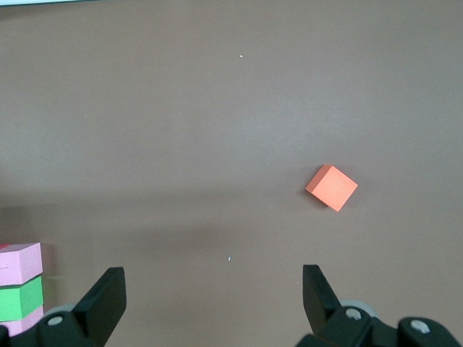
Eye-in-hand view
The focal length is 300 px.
Query: How far are the gripper fingertips from the orange cube? (in centimetres) Answer in JSON.
Result: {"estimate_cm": 42.1}
